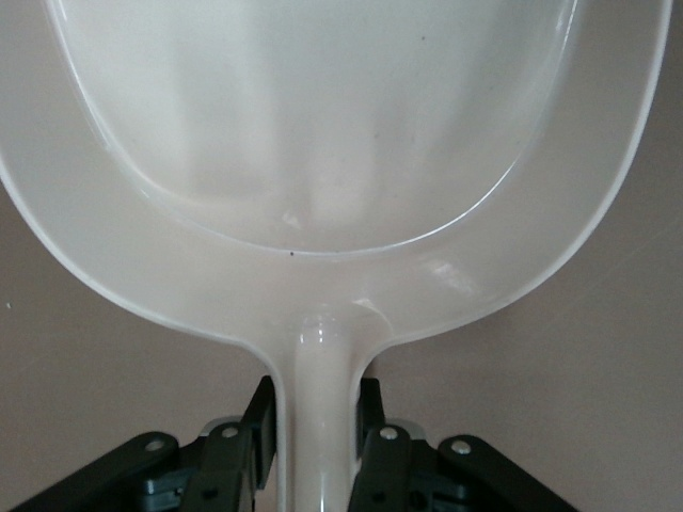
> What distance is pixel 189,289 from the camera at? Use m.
0.154
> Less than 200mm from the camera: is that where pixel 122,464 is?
yes
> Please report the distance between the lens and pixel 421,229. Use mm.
179
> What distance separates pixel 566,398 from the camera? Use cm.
21.8
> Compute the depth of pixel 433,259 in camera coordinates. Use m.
0.170
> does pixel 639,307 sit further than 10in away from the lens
no
